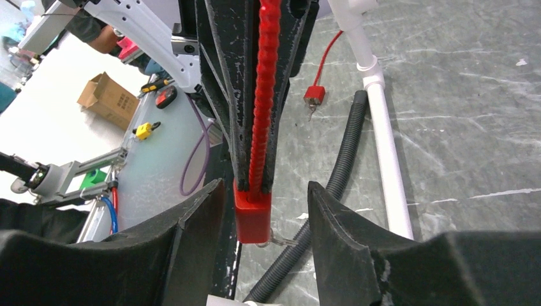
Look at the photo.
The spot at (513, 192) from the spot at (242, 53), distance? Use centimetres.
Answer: ~34.8 centimetres.
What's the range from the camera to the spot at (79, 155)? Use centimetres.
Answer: ~244.0 centimetres.
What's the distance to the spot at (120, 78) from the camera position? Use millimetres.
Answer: ~2916 millimetres.
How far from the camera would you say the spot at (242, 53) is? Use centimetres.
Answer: ~11.0 centimetres.
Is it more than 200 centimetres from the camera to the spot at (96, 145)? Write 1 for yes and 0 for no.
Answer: 1
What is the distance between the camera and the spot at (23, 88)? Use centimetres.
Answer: ~221.9 centimetres.
